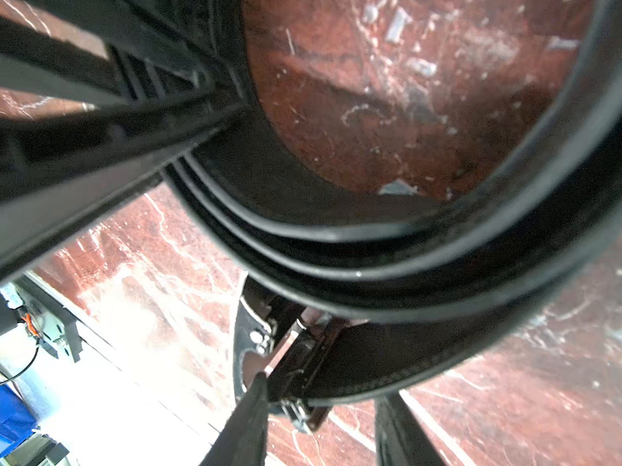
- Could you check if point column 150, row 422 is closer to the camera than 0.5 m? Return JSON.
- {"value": true}
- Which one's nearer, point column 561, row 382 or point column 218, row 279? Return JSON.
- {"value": "point column 561, row 382"}
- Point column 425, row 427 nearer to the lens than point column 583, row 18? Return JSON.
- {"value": false}
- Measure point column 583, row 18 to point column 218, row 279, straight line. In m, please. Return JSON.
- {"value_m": 0.161}
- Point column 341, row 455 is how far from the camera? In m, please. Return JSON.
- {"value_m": 0.167}
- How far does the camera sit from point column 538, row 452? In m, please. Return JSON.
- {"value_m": 0.106}
